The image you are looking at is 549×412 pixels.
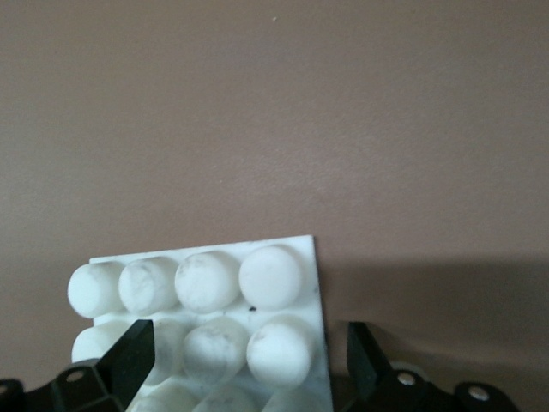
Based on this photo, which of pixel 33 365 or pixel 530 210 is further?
pixel 33 365

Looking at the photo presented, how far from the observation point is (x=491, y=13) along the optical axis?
0.139 m

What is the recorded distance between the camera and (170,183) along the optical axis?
18.4 cm

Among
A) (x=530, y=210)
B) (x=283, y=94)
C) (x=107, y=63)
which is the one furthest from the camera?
(x=107, y=63)

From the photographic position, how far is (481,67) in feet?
0.455

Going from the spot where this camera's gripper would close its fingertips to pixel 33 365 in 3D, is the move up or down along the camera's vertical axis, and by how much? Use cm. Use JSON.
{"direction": "down", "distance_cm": 4.0}

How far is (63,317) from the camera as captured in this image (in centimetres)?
20.2

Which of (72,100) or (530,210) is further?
(72,100)

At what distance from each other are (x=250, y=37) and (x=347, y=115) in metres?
0.069

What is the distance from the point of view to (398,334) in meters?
0.143

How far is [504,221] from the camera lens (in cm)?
13.2

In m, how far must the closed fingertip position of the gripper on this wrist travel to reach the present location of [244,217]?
0.055

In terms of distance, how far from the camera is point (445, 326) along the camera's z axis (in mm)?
138

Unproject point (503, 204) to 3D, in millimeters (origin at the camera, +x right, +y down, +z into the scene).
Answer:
(92, -1, 133)

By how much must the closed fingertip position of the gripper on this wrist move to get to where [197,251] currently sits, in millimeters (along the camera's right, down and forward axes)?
(-30, -37, 8)

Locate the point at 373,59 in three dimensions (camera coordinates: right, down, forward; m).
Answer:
(0.045, -0.068, 0.153)

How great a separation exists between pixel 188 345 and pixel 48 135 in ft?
0.555

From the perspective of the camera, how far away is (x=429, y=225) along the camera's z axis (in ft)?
0.463

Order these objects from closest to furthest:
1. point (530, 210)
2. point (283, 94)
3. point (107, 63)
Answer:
1. point (530, 210)
2. point (283, 94)
3. point (107, 63)

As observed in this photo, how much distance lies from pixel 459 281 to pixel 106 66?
22.6 centimetres

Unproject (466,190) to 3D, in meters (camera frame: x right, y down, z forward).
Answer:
(0.079, -0.007, 0.138)

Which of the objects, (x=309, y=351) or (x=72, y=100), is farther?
(x=72, y=100)

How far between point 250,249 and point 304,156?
0.171ft

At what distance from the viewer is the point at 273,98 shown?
0.168m

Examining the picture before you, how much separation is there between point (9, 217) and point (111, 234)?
89 millimetres

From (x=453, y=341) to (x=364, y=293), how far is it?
4.0 cm

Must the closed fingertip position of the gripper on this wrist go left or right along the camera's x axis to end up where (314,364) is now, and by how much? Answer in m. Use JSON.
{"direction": "right", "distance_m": 0.028}
